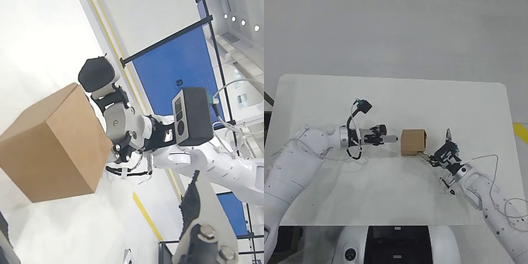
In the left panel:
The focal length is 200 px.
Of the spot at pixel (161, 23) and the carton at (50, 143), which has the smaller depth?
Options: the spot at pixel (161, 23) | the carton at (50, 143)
the carton at (50, 143)
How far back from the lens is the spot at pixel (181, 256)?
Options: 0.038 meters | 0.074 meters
0.074 meters
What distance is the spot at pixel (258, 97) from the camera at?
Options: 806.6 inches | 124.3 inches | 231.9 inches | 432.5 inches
231.9 inches
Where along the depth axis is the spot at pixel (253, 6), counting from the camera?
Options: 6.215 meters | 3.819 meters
6.215 meters
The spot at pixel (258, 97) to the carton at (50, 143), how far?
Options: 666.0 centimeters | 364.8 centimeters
666.0 centimeters
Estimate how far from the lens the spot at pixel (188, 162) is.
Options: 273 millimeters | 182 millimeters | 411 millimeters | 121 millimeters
411 millimeters
